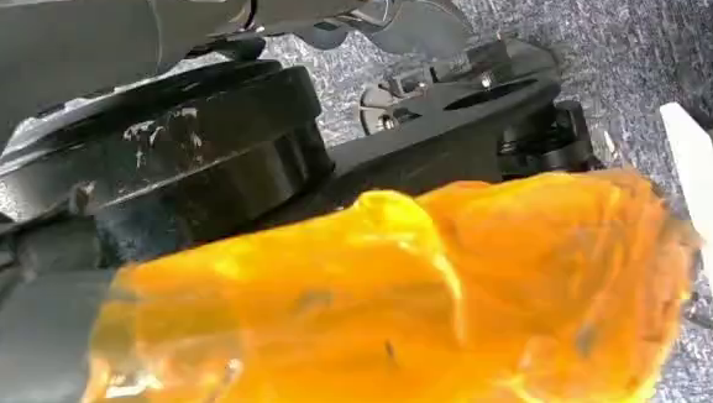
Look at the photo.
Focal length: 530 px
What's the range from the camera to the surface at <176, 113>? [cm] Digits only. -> 11.1
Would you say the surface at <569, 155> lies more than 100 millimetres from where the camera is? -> yes
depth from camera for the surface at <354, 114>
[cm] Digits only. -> 45.4
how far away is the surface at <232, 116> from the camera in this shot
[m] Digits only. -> 0.119
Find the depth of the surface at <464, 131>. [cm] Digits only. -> 16.1
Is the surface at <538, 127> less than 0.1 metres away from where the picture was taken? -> no
